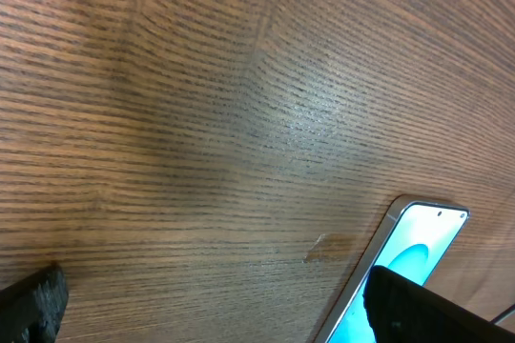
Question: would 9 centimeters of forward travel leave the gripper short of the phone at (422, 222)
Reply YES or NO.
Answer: NO.

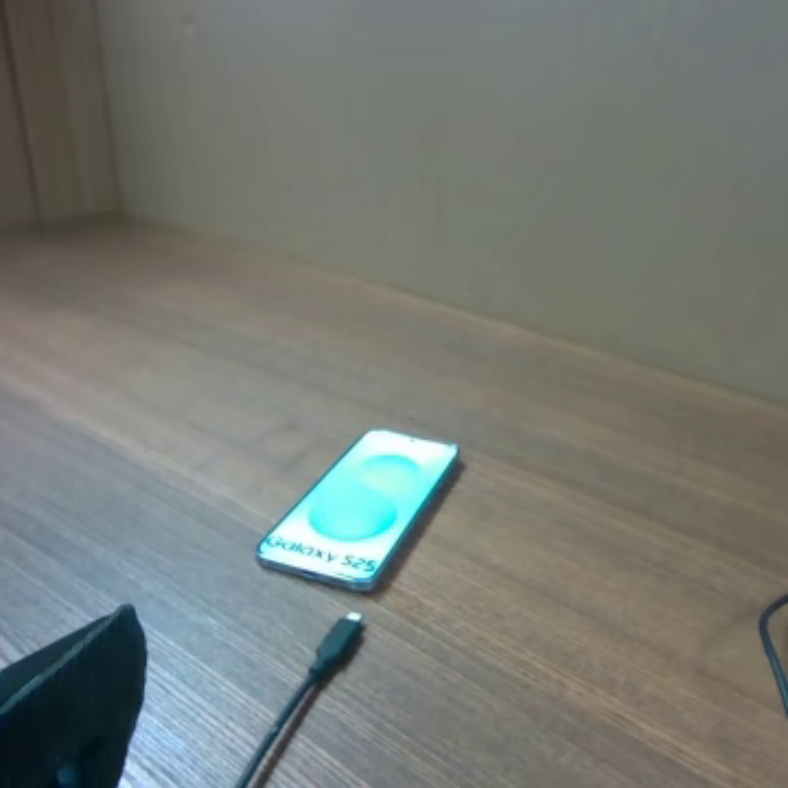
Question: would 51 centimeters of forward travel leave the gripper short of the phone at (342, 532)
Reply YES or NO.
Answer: NO.

